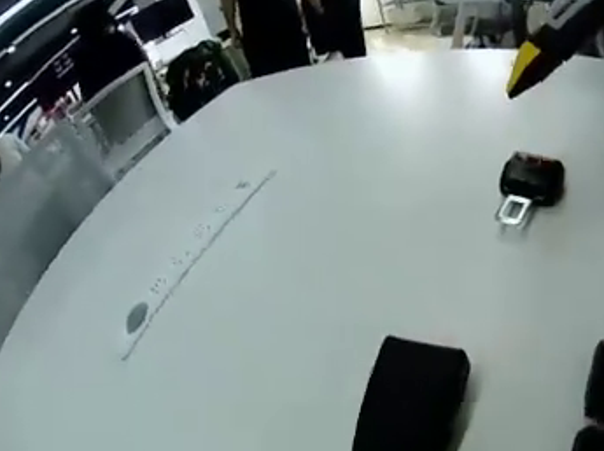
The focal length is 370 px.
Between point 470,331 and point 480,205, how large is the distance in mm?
127

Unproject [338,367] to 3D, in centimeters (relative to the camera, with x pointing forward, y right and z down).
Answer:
(23.8, 2.2, 9.6)

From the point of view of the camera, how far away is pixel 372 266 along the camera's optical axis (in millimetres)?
293

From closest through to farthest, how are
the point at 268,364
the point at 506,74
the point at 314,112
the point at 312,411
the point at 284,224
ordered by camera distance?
the point at 312,411 → the point at 268,364 → the point at 284,224 → the point at 506,74 → the point at 314,112

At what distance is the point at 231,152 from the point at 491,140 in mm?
417

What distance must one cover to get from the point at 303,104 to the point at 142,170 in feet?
1.42

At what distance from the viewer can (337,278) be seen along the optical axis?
0.986 feet

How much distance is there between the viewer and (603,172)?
0.26 m

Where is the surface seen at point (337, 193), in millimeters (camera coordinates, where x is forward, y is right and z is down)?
(392, 36, -34)

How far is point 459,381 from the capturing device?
169 mm

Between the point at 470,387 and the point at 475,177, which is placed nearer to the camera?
the point at 470,387

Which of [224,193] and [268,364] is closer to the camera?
[268,364]

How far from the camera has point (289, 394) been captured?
0.24 m

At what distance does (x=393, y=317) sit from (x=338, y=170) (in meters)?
0.22

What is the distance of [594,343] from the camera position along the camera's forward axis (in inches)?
6.45

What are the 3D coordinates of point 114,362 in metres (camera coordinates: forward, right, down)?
(0.364, -0.223, 0.136)

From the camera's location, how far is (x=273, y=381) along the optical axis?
253 millimetres

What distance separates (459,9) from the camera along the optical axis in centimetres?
186.6

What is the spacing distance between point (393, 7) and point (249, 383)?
181.60 inches

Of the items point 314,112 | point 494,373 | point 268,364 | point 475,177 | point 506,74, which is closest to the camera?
point 494,373

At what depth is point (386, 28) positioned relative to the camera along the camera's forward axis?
4014 millimetres

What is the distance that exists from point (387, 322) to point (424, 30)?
408.5cm
